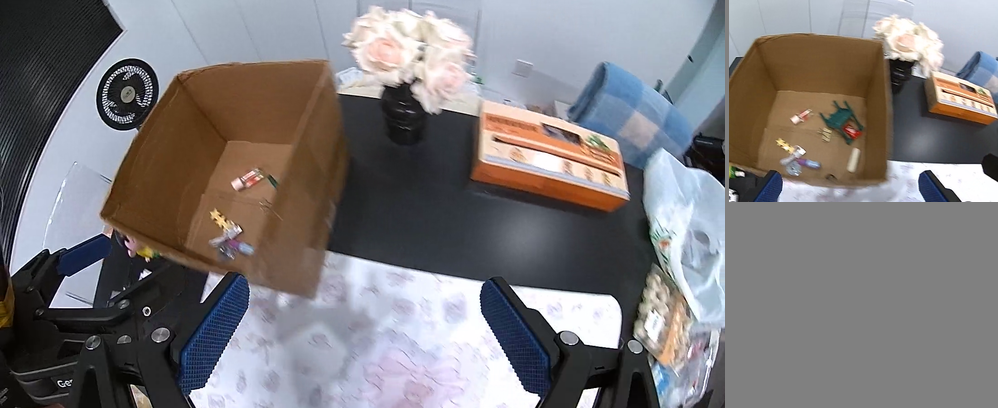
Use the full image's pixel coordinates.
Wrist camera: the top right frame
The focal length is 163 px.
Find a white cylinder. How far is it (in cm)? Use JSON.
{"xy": [854, 160], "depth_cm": 38.5}
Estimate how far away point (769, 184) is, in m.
0.090
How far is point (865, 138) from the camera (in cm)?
41.7
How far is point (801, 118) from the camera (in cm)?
41.2
